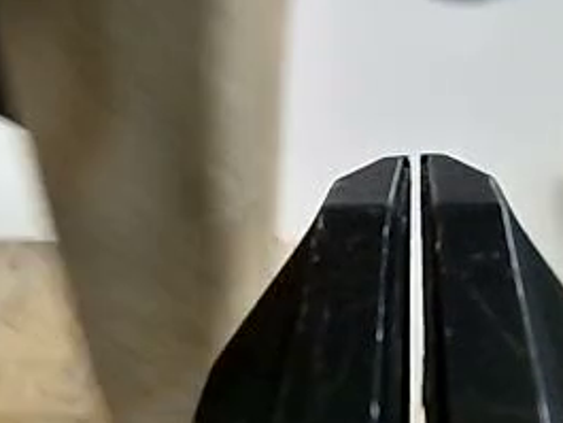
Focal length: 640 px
**Which is farther from the spot the photo was taken from, point [5, 358] or point [466, 254]? Answer in JSON.**
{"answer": "point [5, 358]"}

**How far is point [7, 254] from me, looking through this camera? Give it in inches. Answer in JSON.**
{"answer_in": 8.0}

**Depth estimate for point [262, 300], please. Give it in inches. Answer in JSON.**
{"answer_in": 2.9}

